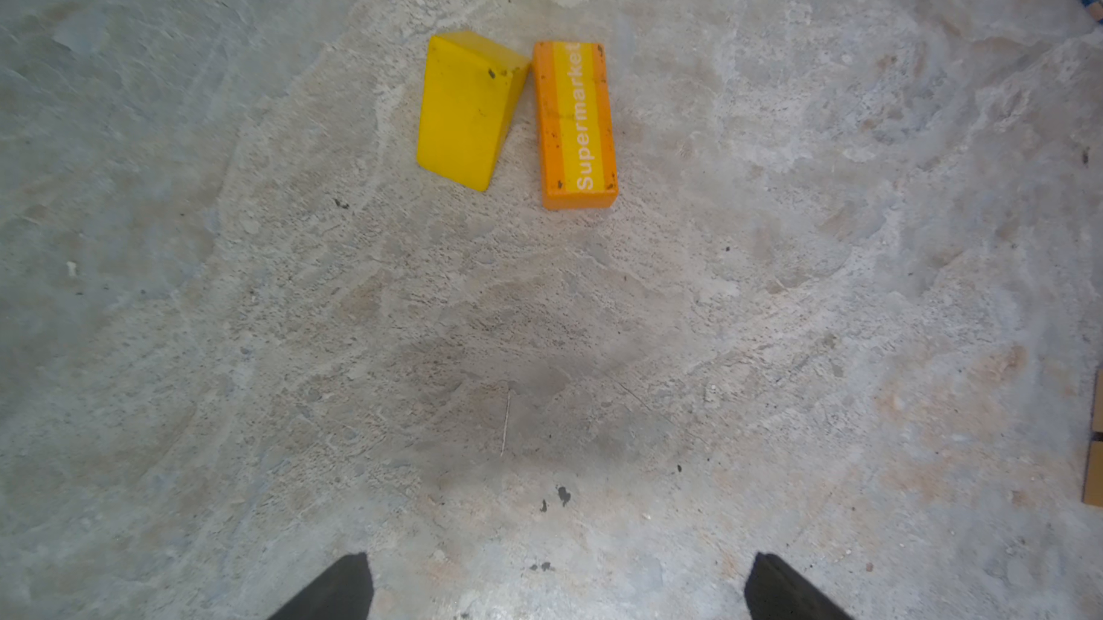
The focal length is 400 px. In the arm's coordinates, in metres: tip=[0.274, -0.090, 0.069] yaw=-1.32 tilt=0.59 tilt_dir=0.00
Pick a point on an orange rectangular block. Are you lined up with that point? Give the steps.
Orange rectangular block: at (577, 147)
Where the gripper would land: (529, 501)
Error right in the picture: about 0.016 m
Error up in the picture: about 0.127 m
Picture right, in the arm's axes = (cos(yaw), sin(yaw)) = (cos(-1.32), sin(-1.32)) = (0.248, -0.969)
Picture up, in the arm's axes = (-sin(yaw), cos(yaw)) = (0.969, 0.248)
Move = error right * picture right + error up * picture up = 0.016 * (0.248, -0.969) + 0.127 * (0.969, 0.248) = (0.127, 0.016) m
Goal = tip + move = (0.274, -0.090) + (0.127, 0.016) = (0.401, -0.074) m
Distance to move = sqrt(0.127^2 + 0.016^2) = 0.128 m
Lined up (within 0.02 m)? 0.128 >= 0.02, so no
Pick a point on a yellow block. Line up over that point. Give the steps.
Yellow block: at (477, 73)
Where the gripper would land: (529, 501)
Error right in the picture: about -0.021 m
Error up in the picture: about 0.142 m
Picture right, in the arm's axes = (cos(yaw), sin(yaw)) = (cos(-1.32), sin(-1.32)) = (0.248, -0.969)
Picture up, in the arm's axes = (-sin(yaw), cos(yaw)) = (0.969, 0.248)
Move = error right * picture right + error up * picture up = -0.021 * (0.248, -0.969) + 0.142 * (0.969, 0.248) = (0.132, 0.056) m
Goal = tip + move = (0.274, -0.090) + (0.132, 0.056) = (0.406, -0.034) m
Distance to move = sqrt(0.132^2 + 0.056^2) = 0.143 m
Already lined up (within 0.02 m)? 0.143 >= 0.02, so no
